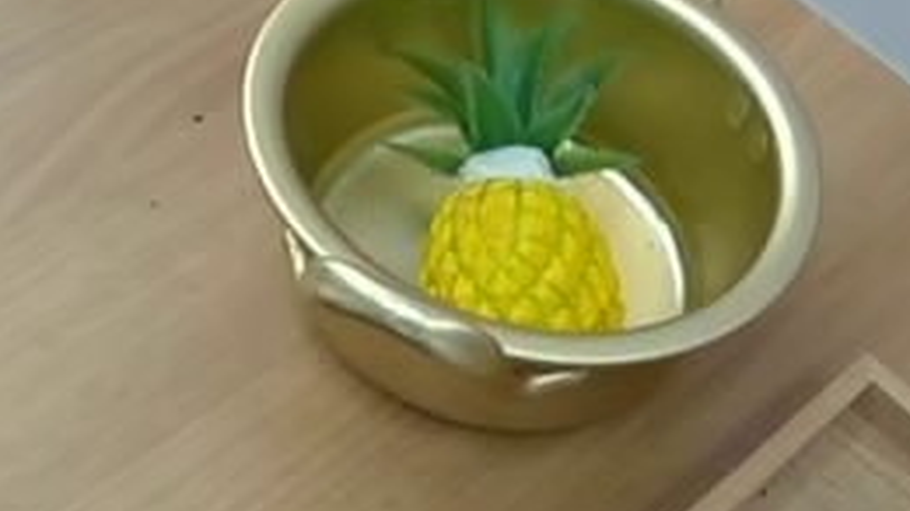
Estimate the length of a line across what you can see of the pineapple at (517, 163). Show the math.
True size ≈ 7.0 cm
Edges: (429, 167), (635, 159)
Size in the image = sqrt((635 - 429)^2 + (167 - 159)^2) = 206 px
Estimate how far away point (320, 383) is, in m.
0.405
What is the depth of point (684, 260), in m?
0.447
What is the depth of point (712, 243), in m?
0.435
